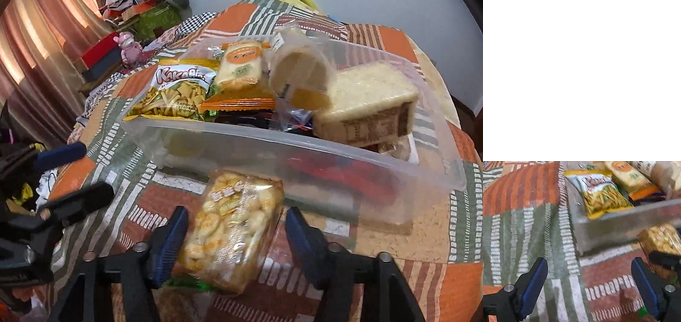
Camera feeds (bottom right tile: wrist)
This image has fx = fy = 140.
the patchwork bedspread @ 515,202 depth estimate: 9 in
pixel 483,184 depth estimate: 14 in
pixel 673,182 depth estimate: 6 in
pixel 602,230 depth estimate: 6 in
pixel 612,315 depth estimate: 6 in
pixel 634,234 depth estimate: 8 in
